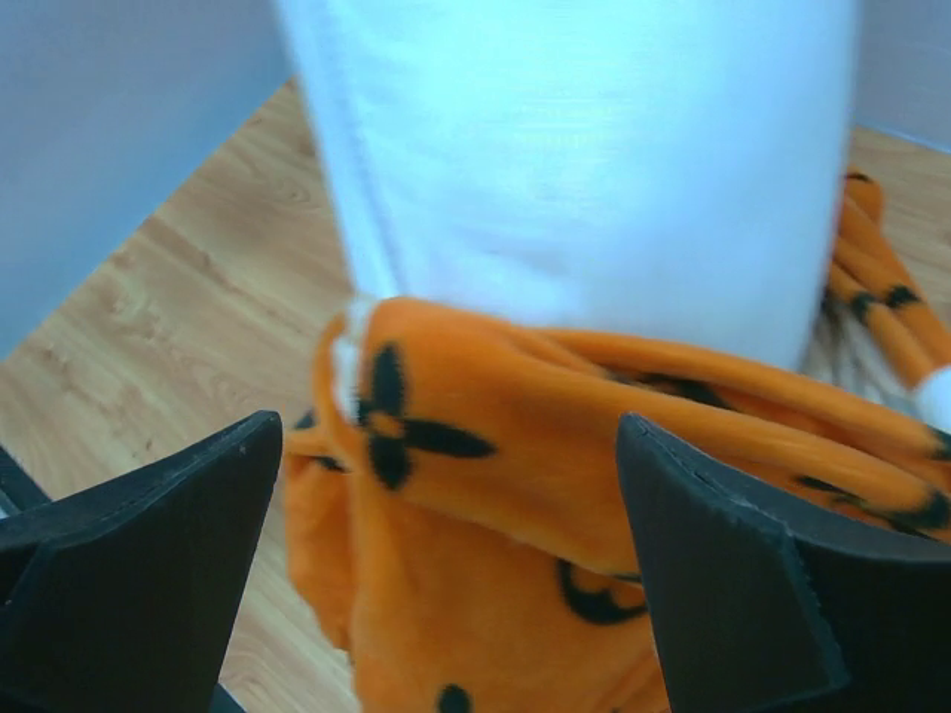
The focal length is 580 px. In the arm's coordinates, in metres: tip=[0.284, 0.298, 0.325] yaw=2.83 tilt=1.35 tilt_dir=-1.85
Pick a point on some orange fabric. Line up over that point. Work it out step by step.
Orange fabric: pixel (461, 545)
Spot straight below the gripper: (471, 470)
Gap right in the picture ≈ -0.009 m
Gap up in the picture ≈ -0.019 m
Picture right, in the arm's axes = (cos(yaw), sin(yaw)) = (cos(2.83), sin(2.83)) = (-0.952, 0.307)
Picture up, in the arm's axes = (-sin(yaw), cos(yaw)) = (-0.307, -0.952)
Move = gap right × picture right + gap up × picture up = -0.009 × (-0.952, 0.307) + (-0.019) × (-0.307, -0.952) = (0.014, 0.015) m
New position = tip + move = (0.284, 0.298) + (0.014, 0.015) = (0.298, 0.313) m
Length of the move = √(0.014² + 0.015²) = 0.021 m
Lined up before moving (within 0.02 m)? 0.021 ≥ 0.02, so no
